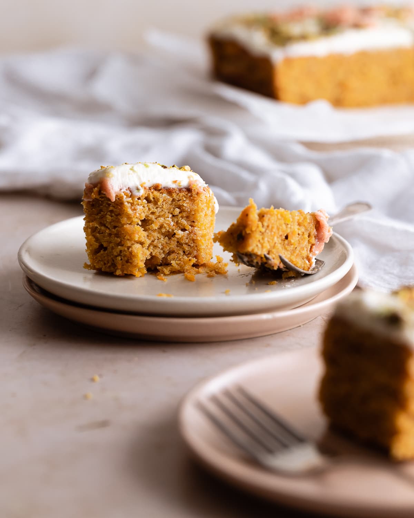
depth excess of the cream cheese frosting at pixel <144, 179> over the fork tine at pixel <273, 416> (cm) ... 14
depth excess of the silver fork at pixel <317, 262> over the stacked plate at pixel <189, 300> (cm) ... 7
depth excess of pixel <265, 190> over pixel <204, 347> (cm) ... 19
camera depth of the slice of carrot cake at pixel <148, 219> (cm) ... 56
